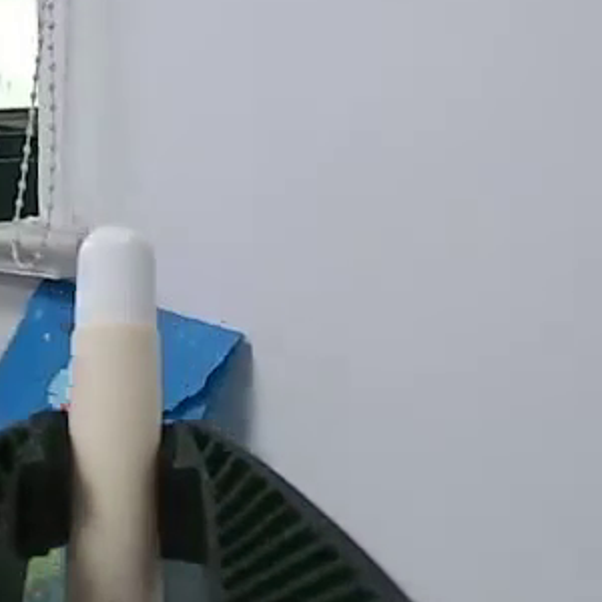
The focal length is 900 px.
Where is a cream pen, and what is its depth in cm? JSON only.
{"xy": [113, 440], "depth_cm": 12.7}
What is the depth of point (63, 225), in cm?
63.2
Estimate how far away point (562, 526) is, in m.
0.422
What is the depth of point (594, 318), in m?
0.408
